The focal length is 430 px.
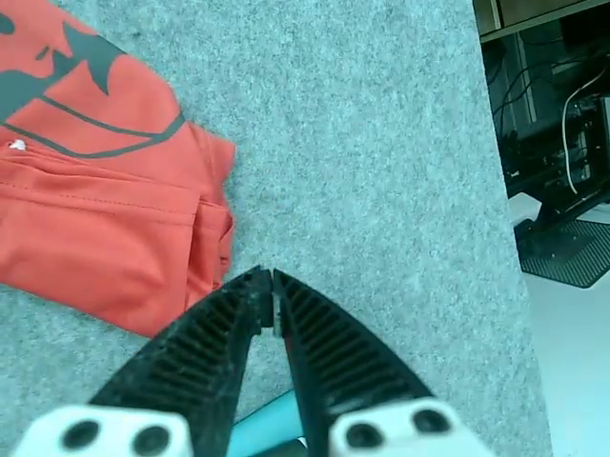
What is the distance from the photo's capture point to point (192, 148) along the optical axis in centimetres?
22.6

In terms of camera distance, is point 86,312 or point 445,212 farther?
point 445,212

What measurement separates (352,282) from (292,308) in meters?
0.200

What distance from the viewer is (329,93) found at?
0.285 metres

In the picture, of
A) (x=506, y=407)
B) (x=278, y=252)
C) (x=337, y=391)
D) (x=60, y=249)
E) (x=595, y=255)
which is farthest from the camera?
(x=595, y=255)

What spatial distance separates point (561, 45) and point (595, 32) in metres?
0.112

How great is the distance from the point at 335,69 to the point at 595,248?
3.667 feet

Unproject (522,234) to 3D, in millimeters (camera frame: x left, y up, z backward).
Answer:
(-603, -30, -1175)

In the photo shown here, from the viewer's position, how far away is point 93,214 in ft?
0.713

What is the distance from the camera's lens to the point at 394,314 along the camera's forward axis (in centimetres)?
33.1

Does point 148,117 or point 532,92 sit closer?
point 148,117

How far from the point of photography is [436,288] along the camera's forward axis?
0.346m

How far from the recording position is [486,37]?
1051mm

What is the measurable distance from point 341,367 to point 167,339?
0.133ft

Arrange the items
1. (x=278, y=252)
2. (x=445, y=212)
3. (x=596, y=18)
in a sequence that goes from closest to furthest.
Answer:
(x=278, y=252)
(x=445, y=212)
(x=596, y=18)

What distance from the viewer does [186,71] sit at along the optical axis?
0.246m

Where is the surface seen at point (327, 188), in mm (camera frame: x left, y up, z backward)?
(-19, 24, -293)

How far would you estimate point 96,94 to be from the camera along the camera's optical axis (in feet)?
0.716

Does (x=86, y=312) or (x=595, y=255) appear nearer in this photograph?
(x=86, y=312)

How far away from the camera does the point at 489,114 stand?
0.345 m

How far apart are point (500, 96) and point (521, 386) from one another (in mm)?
1140

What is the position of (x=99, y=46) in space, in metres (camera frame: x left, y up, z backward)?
(0.099, 0.088, -0.216)

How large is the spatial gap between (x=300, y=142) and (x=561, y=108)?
1477mm
